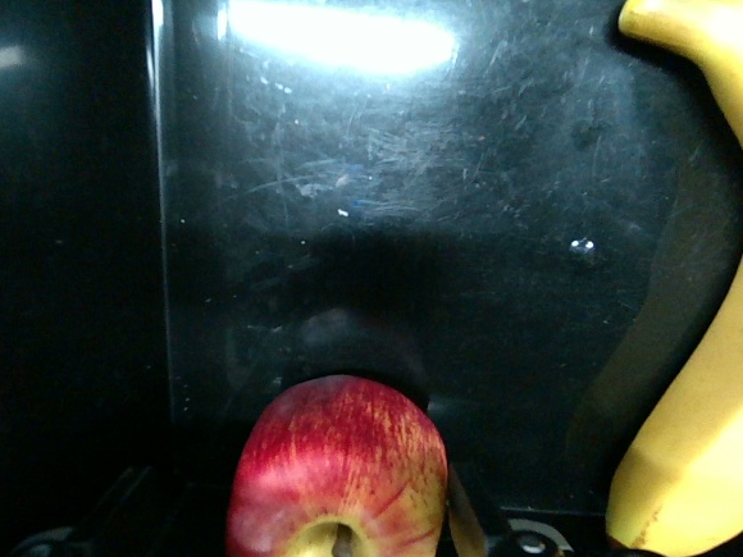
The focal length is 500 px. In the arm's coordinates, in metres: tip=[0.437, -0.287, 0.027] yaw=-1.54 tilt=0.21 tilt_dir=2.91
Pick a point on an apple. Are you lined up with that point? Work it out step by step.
Apple: pixel (338, 487)
Going straight down, the gripper lands at: (305, 476)
Gap right in the picture ≈ 0.013 m
Gap up in the picture ≈ 0.017 m, after correcting for the viewing angle (in raw pixels, the point is below the landing spot)
Picture right, in the arm's axes = (cos(yaw), sin(yaw)) = (cos(-1.54), sin(-1.54)) = (0.031, -1.000)
Picture up, in the arm's axes = (-sin(yaw), cos(yaw)) = (1.000, 0.031)
Move = gap right × picture right + gap up × picture up = 0.013 × (0.031, -1.000) + 0.017 × (1.000, 0.031) = (0.017, -0.012) m
Goal = tip + move = (0.437, -0.287) + (0.017, -0.012) = (0.454, -0.299) m
Distance to move = √(0.017² + (-0.012)²) = 0.021 m
Lined up (within 0.02 m)? 0.021 ≥ 0.02, so no
